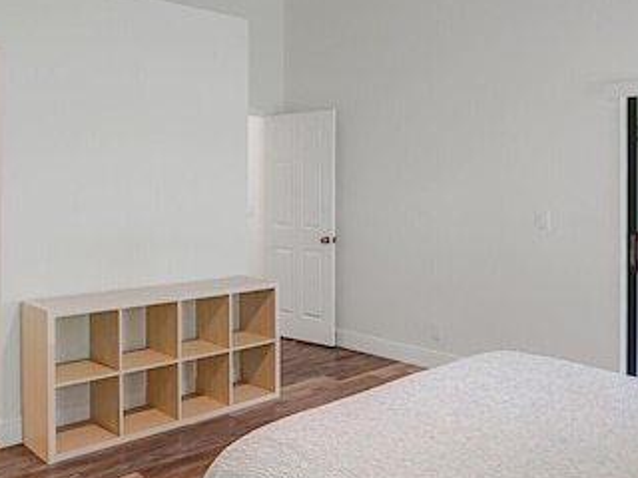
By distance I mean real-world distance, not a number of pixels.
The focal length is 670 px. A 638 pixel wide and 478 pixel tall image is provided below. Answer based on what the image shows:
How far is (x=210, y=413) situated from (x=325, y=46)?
314cm

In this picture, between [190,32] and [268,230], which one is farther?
[268,230]

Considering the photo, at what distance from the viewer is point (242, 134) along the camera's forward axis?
4504mm

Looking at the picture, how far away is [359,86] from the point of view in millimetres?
5326

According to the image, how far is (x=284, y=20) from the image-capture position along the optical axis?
5.94 meters

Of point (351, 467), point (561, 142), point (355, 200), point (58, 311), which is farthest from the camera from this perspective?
point (355, 200)

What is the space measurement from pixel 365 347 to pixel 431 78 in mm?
2184

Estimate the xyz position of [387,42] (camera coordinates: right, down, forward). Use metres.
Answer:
(0.54, -1.52, 5.09)

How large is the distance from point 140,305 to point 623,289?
275 cm

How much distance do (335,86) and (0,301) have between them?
306 cm

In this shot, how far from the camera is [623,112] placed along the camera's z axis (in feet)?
12.4

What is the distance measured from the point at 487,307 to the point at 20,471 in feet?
9.56

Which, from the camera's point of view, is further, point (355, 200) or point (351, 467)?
point (355, 200)

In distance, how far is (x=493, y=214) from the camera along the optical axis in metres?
4.46

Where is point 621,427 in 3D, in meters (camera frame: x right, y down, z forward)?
(0.84, 0.52, 1.81)

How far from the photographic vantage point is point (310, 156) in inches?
221

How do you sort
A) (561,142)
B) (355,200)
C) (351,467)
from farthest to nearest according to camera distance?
1. (355,200)
2. (561,142)
3. (351,467)

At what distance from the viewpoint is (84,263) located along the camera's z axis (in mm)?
3853

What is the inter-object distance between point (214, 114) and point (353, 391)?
2.02m

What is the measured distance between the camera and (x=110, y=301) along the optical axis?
11.9ft

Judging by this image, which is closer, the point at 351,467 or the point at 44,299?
the point at 351,467

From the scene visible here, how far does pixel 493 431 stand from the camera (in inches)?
71.1

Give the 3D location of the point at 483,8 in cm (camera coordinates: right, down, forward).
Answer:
(113, -158, 445)
